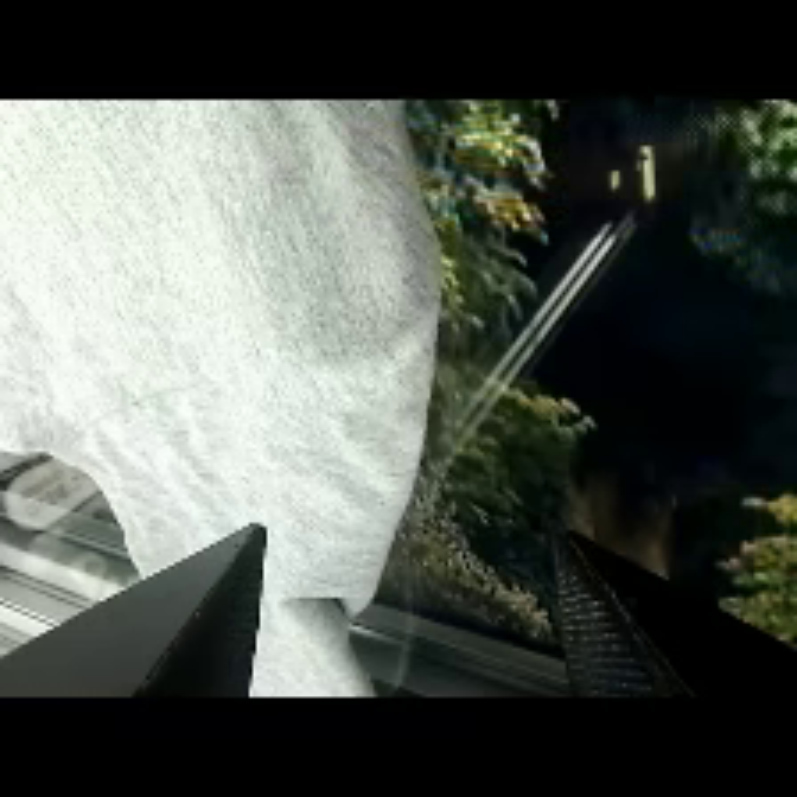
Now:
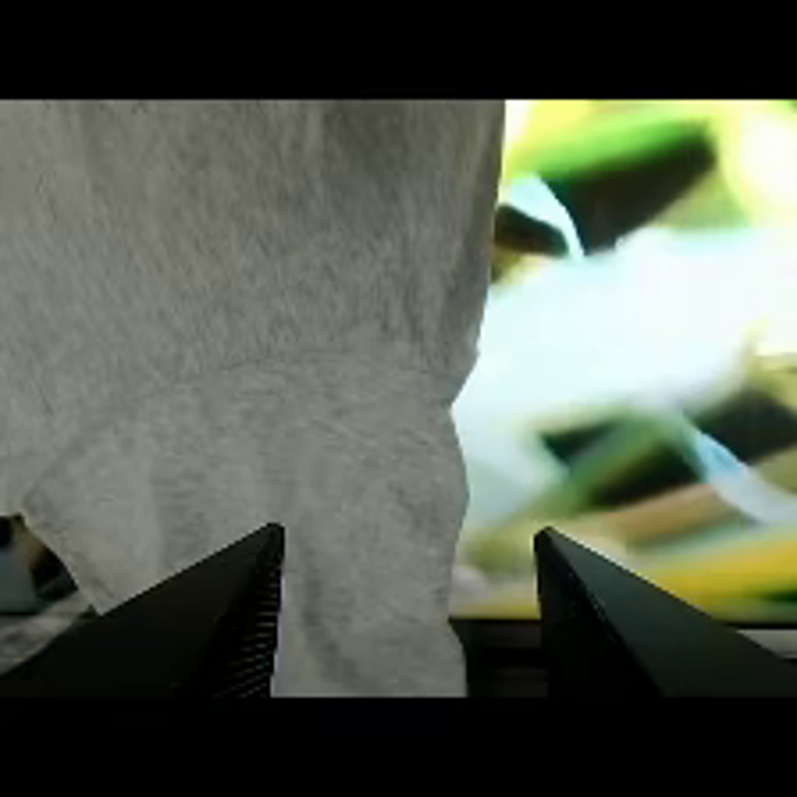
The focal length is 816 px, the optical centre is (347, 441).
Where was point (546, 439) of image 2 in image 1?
out of view
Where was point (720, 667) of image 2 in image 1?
on the gripper
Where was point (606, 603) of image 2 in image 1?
on the gripper
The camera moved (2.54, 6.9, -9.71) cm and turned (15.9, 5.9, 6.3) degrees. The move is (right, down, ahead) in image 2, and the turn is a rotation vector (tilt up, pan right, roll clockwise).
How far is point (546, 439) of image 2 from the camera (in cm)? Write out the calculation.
In image 1: out of view, so can't triangulate
Estimated depth ~ 27.3 cm
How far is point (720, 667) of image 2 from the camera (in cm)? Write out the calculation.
In image 1: it moves with the camera, so can't triangulate
Estimated depth ~ 11.2 cm
